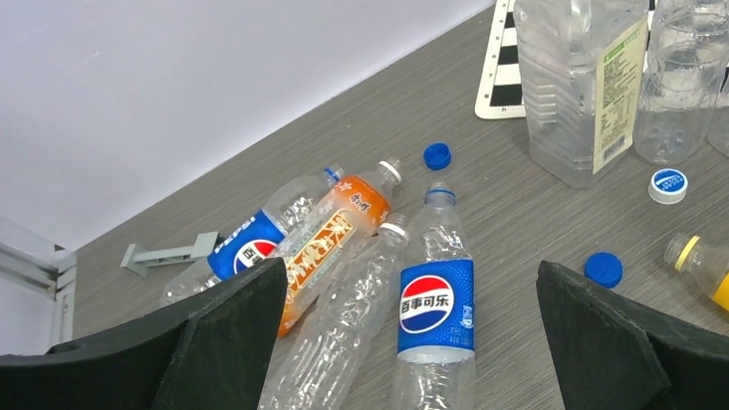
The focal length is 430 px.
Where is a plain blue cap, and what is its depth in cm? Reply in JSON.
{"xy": [604, 267], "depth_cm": 36.2}
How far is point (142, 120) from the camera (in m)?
0.55
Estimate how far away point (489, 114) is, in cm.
50.5
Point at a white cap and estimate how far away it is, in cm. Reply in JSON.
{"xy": [668, 181], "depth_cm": 38.3}
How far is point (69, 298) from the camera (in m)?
0.56
